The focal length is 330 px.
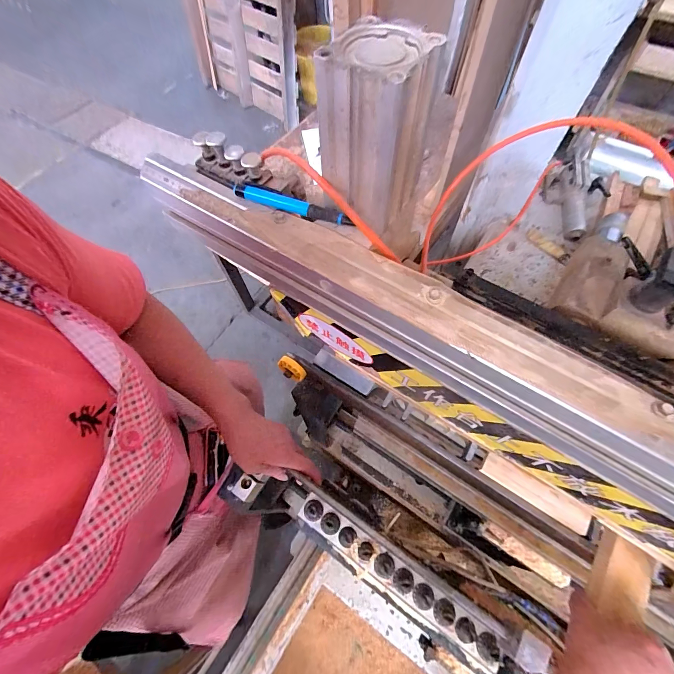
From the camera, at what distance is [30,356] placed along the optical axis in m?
0.205

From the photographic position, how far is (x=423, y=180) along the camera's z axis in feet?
3.966

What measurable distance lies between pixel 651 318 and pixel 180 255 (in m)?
1.885

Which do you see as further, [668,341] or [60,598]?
[668,341]

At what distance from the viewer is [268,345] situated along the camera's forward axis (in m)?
1.447

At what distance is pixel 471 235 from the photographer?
0.866m

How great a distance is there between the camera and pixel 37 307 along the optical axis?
0.715ft

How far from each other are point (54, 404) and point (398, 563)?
1.585ft

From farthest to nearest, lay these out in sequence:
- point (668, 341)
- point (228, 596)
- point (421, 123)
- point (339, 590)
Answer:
1. point (339, 590)
2. point (228, 596)
3. point (668, 341)
4. point (421, 123)

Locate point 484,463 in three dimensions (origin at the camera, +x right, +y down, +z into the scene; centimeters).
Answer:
(19.0, 16.3, 43.0)

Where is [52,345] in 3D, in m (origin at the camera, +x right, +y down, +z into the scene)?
(-0.188, 0.006, 0.221)

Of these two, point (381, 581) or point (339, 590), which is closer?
point (381, 581)

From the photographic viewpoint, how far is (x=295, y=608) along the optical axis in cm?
89.8

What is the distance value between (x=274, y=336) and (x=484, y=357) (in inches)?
49.00

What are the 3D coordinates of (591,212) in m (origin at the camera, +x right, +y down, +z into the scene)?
(0.582, -0.286, 0.765)

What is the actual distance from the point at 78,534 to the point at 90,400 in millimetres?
87

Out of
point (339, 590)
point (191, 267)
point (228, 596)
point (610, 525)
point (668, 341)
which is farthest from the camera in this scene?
point (191, 267)

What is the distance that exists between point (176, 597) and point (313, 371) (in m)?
0.398

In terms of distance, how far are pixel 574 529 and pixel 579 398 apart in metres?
0.272

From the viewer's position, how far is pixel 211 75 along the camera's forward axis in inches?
69.18

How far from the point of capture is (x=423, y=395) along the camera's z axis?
36.9cm

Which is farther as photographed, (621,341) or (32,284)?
(621,341)

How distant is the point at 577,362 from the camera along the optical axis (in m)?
0.240
